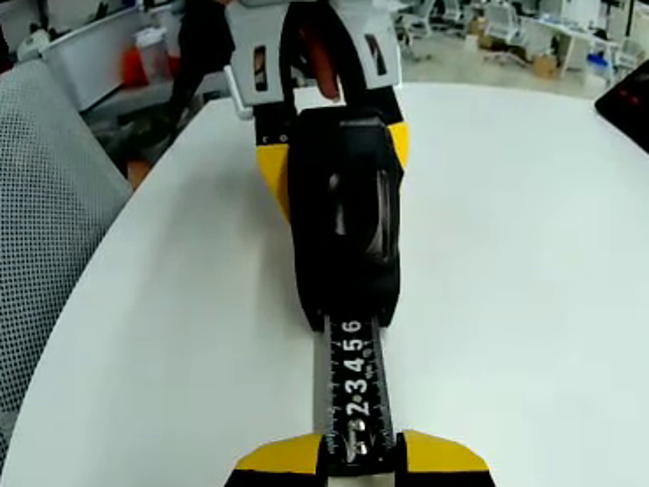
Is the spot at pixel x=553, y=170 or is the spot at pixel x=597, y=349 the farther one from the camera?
The spot at pixel x=553, y=170
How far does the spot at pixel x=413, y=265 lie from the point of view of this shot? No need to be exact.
About 205 mm
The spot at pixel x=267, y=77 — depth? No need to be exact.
About 194 mm
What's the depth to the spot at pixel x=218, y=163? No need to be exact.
About 335 mm
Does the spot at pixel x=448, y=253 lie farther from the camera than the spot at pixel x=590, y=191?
No
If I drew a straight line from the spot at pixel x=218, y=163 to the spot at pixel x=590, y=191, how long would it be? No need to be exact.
About 335 mm
